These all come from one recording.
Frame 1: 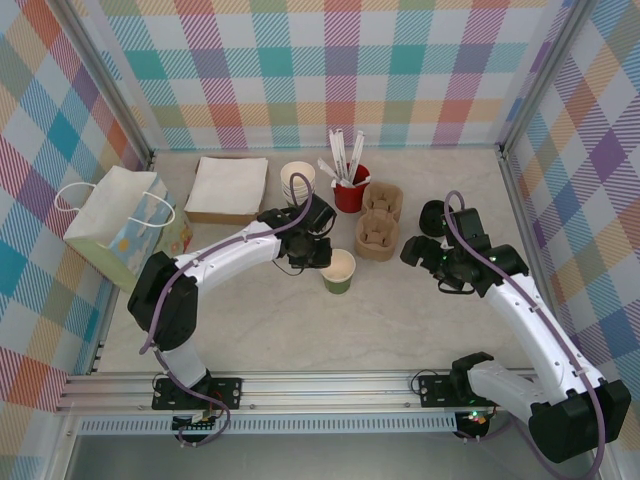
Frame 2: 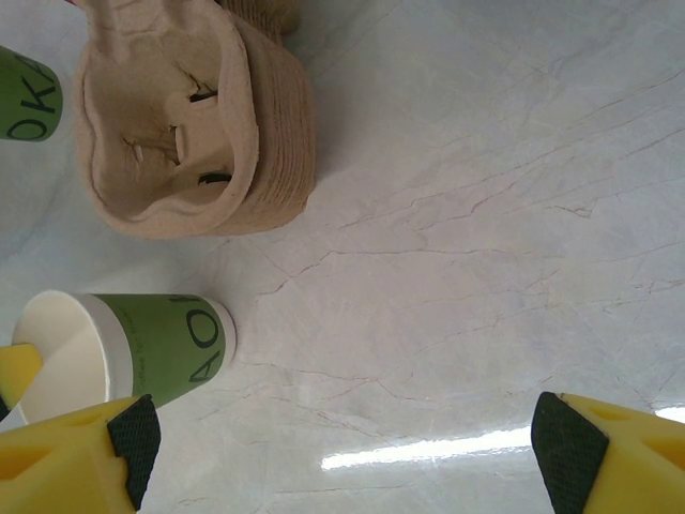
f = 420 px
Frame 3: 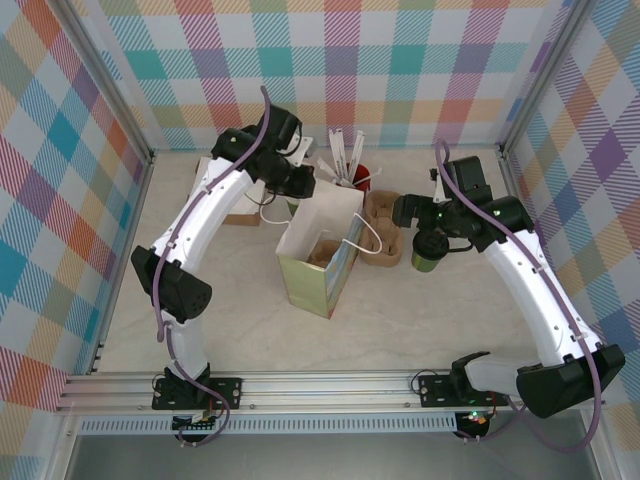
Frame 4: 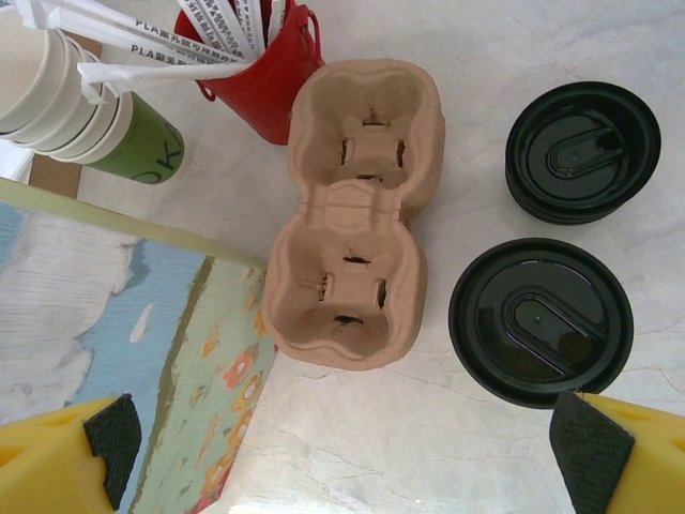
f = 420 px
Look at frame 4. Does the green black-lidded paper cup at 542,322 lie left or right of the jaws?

right

